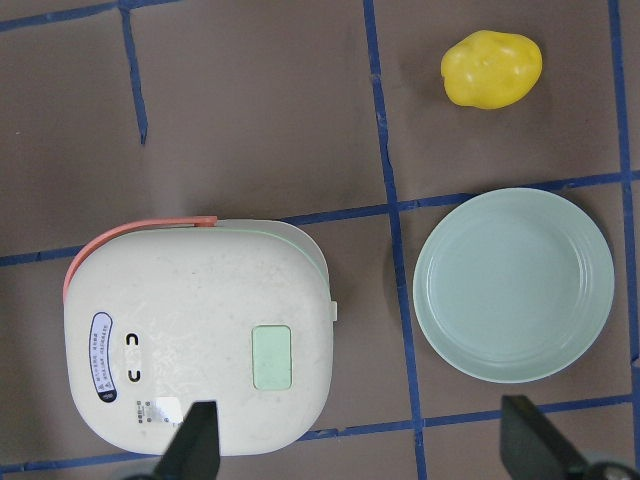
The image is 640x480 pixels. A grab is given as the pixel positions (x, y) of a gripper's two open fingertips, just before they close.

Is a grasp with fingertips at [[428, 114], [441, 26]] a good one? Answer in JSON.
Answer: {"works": false, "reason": "slips"}

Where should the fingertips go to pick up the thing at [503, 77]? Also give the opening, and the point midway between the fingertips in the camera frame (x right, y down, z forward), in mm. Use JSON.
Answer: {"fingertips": [[479, 120], [493, 25]], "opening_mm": 89, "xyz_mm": [152, -156, 439]}

